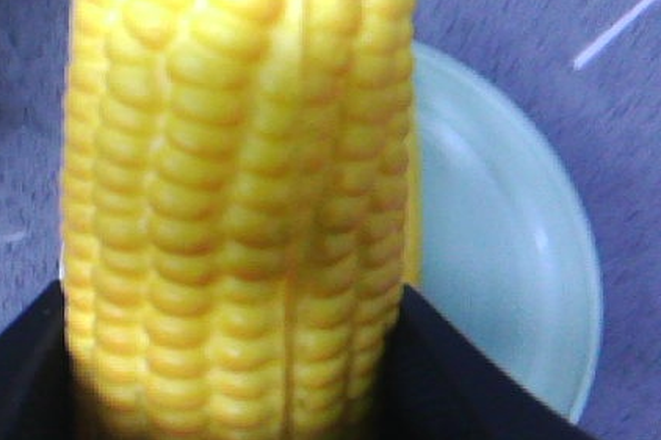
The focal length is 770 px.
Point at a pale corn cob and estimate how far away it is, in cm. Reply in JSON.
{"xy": [240, 174], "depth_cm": 8.3}
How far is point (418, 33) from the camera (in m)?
0.34
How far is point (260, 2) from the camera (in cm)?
7.9
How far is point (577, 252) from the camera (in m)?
0.30
